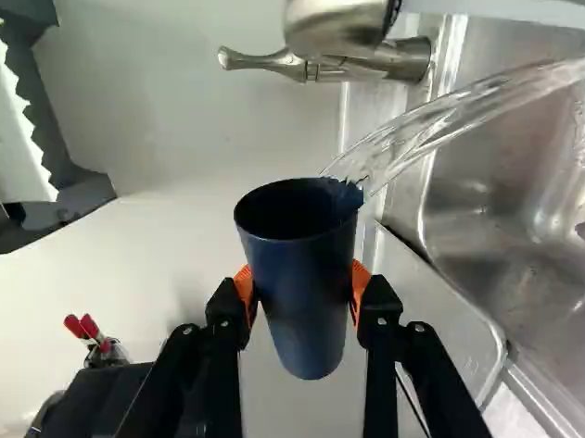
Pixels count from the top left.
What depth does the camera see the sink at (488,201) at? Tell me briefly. About 32.8 cm from the camera.
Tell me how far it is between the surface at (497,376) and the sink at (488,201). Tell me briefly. About 24.4 cm, straight-line.
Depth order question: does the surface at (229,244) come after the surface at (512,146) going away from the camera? yes
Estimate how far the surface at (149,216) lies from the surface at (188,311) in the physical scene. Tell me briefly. Straight line: 27.0 cm.
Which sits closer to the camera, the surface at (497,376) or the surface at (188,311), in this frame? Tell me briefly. the surface at (497,376)
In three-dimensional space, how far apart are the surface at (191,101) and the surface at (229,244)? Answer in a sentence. It comes to 28.7 cm.
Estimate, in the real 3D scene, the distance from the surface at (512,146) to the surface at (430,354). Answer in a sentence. That's roughly 35.7 cm.
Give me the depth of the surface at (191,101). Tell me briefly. 39.3 cm from the camera.
